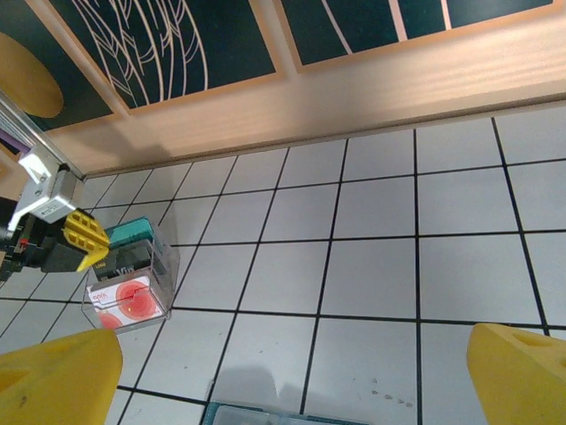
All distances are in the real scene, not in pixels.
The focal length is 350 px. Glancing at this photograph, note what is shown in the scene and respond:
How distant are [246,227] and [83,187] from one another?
1.586 feet

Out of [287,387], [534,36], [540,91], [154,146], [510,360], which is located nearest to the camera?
[510,360]

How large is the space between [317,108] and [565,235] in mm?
374

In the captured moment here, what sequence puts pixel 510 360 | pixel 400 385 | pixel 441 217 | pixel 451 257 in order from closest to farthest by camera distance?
pixel 510 360, pixel 400 385, pixel 451 257, pixel 441 217

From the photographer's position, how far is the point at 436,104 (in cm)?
52.1

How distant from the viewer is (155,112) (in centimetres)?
65.7

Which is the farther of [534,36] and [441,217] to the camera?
[534,36]

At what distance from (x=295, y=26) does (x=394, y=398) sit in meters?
0.463

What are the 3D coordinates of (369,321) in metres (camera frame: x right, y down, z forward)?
(0.085, 0.108, 0.347)

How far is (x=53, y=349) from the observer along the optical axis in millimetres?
79

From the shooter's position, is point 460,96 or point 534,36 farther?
point 460,96

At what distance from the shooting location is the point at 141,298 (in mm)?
429

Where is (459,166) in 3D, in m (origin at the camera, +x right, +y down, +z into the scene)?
(0.220, -0.057, 0.437)

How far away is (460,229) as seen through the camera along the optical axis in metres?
0.378

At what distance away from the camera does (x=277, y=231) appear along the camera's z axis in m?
0.475

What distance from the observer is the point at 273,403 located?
0.326 m

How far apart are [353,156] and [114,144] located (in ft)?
1.700

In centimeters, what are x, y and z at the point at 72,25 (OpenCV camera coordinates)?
(-33.6, -29.9, 56.2)

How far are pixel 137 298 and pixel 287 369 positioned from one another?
0.683ft

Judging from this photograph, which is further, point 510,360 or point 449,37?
point 449,37

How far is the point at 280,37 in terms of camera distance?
1.646 feet

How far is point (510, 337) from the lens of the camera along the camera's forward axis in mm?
78

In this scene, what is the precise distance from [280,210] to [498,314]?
288 millimetres
